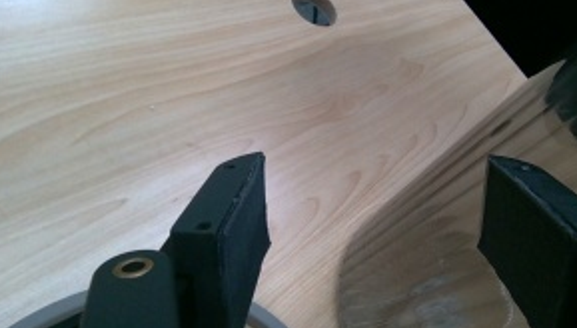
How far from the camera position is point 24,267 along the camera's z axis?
24.0 centimetres

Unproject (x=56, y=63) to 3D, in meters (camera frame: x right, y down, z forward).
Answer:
(-0.150, -0.066, 0.302)

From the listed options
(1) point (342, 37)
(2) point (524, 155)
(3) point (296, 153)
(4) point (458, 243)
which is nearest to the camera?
(2) point (524, 155)

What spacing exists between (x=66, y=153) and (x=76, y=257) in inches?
2.56

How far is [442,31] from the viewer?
502 millimetres

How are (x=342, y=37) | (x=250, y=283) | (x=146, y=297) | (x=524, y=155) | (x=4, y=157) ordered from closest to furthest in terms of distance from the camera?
1. (x=146, y=297)
2. (x=250, y=283)
3. (x=524, y=155)
4. (x=4, y=157)
5. (x=342, y=37)

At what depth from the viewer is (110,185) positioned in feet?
0.91

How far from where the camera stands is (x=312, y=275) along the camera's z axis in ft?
0.97

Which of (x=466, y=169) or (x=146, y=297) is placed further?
(x=466, y=169)

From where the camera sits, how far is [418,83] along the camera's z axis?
0.44m

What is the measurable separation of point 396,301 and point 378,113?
20.4 centimetres

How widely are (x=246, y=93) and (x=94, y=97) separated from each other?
0.11 m

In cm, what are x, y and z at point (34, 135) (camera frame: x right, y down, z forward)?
(-14.9, -1.7, 27.5)

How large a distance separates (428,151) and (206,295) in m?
0.35

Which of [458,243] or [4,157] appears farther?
[4,157]

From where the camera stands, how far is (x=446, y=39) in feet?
1.63

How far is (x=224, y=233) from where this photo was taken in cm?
7.6

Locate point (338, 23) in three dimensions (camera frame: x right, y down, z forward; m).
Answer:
(0.051, -0.142, 0.433)

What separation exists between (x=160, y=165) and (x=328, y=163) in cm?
12.6

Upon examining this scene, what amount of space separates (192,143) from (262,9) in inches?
6.38

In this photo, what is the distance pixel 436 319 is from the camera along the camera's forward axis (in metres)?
0.20

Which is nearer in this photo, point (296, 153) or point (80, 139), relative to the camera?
point (80, 139)

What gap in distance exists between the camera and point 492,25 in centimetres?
122.9
